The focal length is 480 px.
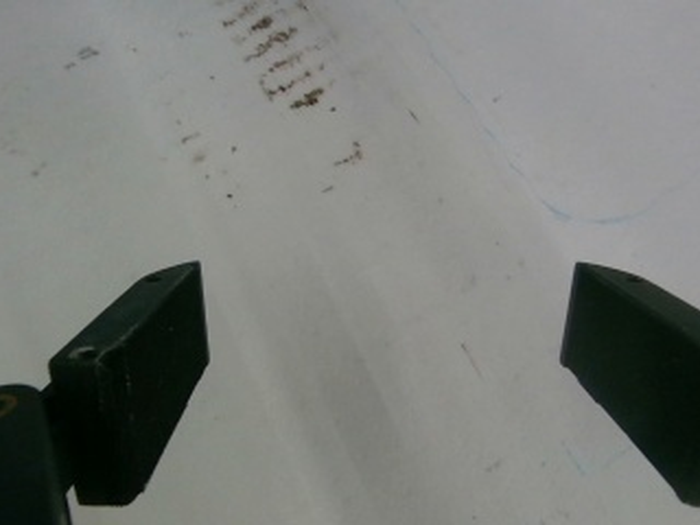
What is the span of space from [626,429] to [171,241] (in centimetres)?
16.8

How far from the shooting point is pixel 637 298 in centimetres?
8.1

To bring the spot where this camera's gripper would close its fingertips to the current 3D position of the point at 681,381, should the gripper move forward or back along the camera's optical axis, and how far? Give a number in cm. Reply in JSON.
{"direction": "back", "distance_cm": 4.0}

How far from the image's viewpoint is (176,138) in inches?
8.03

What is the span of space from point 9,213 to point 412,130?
0.17 m

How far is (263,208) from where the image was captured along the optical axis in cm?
19.8

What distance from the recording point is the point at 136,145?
20.2cm

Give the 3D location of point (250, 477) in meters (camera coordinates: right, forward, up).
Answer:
(-0.036, 0.173, -0.079)

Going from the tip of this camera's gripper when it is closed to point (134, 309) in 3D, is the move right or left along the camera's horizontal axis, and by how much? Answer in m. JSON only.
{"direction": "left", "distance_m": 0.041}

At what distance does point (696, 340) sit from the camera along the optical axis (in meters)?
0.07

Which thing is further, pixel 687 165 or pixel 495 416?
pixel 687 165

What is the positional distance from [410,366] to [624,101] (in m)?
0.16

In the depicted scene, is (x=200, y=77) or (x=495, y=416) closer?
(x=495, y=416)

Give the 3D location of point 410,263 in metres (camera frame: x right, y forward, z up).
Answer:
(0.024, 0.195, 0.000)

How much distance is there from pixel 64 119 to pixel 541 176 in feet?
0.69

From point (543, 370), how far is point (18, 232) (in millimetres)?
218

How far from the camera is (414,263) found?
19.5 cm

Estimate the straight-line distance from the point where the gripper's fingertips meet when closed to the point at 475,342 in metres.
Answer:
0.09

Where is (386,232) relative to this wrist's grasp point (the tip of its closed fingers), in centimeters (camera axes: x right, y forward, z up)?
(0.8, 8.5, 1.9)

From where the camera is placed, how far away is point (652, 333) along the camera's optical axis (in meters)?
0.08

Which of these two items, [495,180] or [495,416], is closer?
[495,416]

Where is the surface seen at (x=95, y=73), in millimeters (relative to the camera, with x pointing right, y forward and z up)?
(-115, 210, 85)

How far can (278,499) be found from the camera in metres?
0.17

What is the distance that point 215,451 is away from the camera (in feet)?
0.57

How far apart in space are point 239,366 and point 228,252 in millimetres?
46
